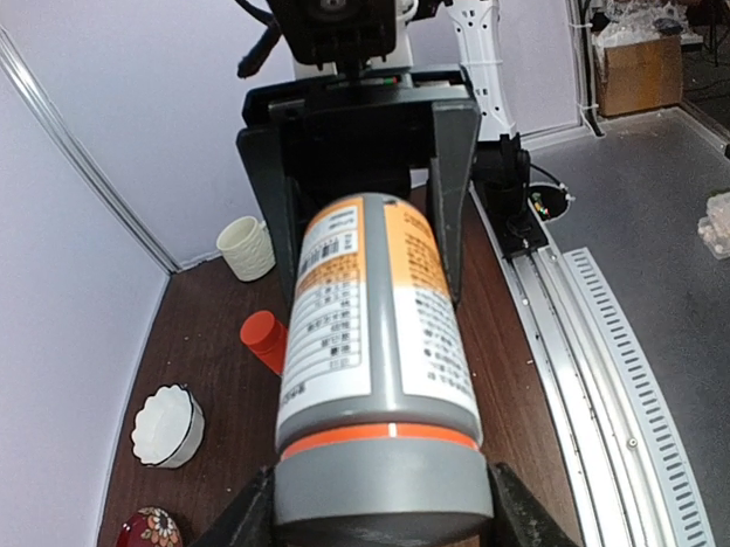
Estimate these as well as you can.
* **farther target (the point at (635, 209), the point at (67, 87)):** The point at (67, 87).
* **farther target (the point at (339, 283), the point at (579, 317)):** The point at (579, 317).
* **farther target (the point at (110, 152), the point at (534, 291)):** The point at (110, 152).
